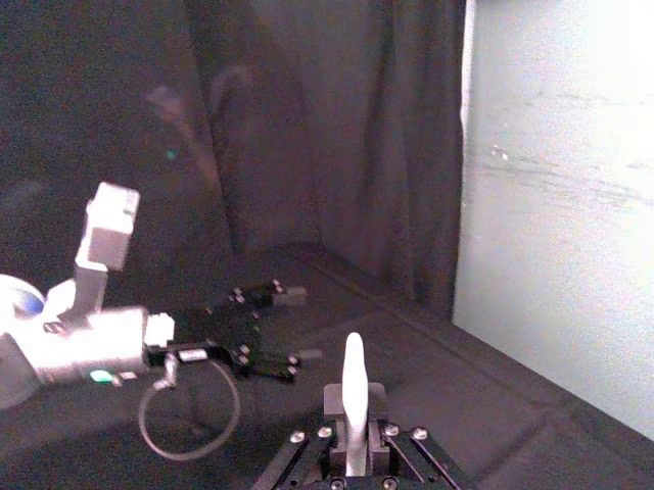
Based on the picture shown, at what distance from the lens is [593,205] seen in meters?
0.658

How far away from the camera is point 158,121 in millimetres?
709

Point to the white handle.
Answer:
(353, 373)

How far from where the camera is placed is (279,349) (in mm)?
538

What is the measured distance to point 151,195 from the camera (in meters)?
0.748

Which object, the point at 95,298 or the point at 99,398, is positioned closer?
the point at 95,298

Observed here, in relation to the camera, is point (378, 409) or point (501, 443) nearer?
point (378, 409)

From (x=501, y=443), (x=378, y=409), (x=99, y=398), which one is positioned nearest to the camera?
(x=378, y=409)

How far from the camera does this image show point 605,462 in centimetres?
35.5

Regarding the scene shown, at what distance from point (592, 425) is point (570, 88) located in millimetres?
518

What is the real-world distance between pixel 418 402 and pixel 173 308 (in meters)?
0.430

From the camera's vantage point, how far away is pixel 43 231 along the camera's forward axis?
27.23 inches

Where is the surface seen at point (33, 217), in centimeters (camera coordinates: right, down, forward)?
(-49.9, -4.7, 67.9)

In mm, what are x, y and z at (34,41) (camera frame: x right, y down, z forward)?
(-438, -307, 598)

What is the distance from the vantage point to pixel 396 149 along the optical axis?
84.0cm

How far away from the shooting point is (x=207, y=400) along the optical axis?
458 millimetres

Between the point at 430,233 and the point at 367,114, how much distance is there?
0.956 ft

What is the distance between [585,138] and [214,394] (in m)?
0.673
